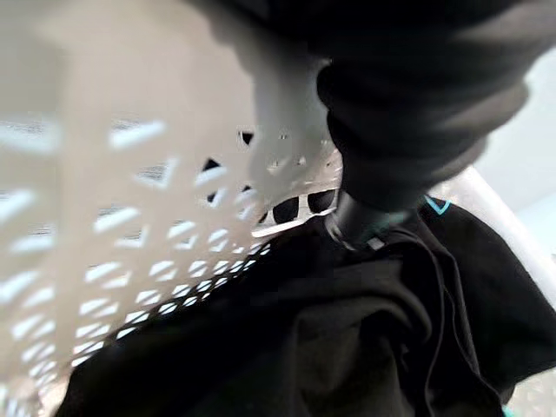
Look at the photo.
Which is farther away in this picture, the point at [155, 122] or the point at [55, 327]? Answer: The point at [55, 327] is deeper.
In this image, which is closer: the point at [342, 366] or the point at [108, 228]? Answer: Closer: the point at [108, 228]
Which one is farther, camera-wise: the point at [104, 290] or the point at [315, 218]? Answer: The more distant is the point at [315, 218].
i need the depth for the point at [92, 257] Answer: 66 millimetres.
